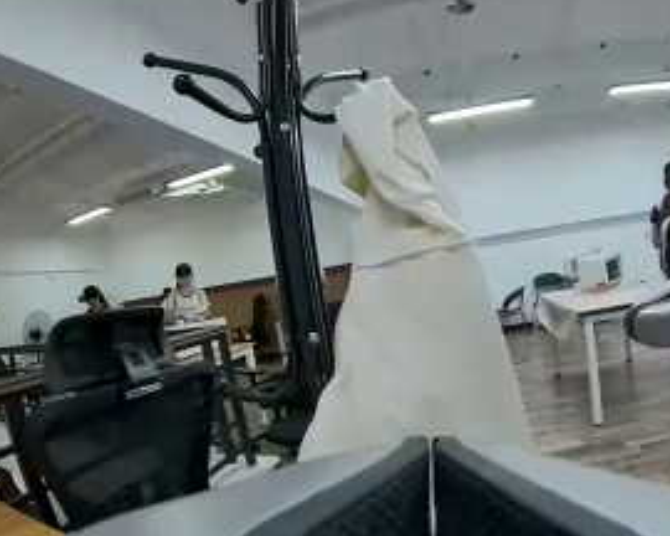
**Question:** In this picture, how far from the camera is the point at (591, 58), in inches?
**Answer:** Roughly 135.6 in.

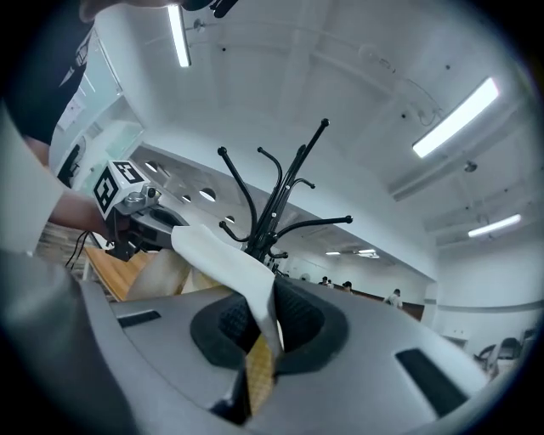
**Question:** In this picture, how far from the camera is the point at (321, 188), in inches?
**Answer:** Roughly 78.1 in.

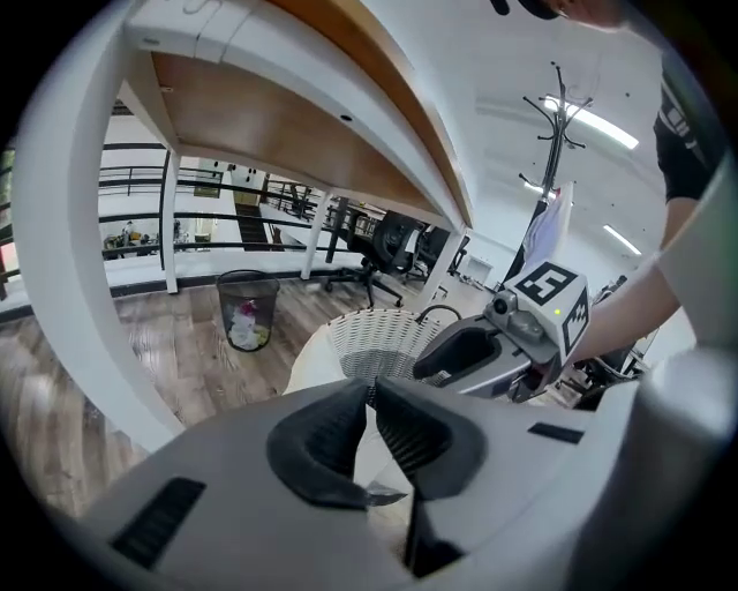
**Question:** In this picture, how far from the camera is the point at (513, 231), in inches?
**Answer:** Roughly 156.0 in.

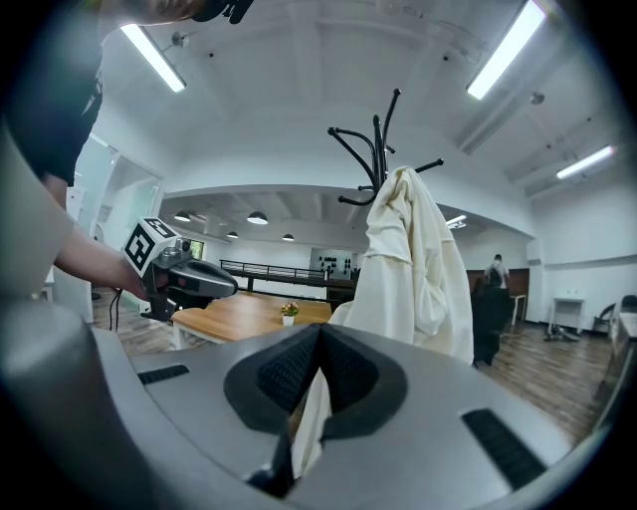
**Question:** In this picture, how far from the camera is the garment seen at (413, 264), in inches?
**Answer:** Roughly 8.6 in.

